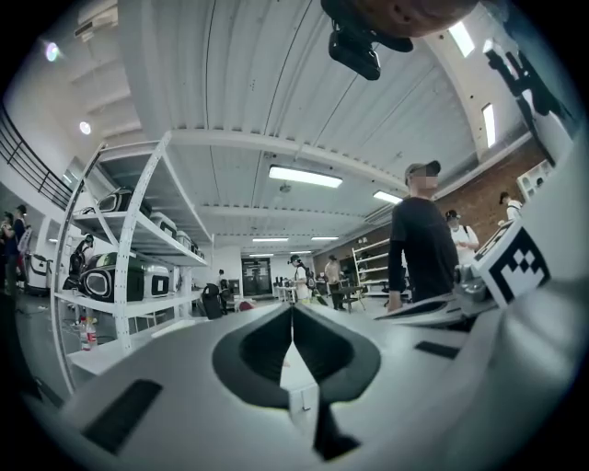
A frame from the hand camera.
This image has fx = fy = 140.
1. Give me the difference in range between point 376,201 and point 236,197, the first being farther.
Point 376,201 is 0.84 metres farther back.
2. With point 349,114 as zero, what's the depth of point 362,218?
Looks like 3.15 metres.
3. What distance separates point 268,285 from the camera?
It's 5.40 metres away.
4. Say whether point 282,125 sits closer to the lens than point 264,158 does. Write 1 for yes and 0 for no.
1
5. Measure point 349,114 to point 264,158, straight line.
1.33 metres or so.
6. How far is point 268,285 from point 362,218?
Straight line: 4.40 metres.
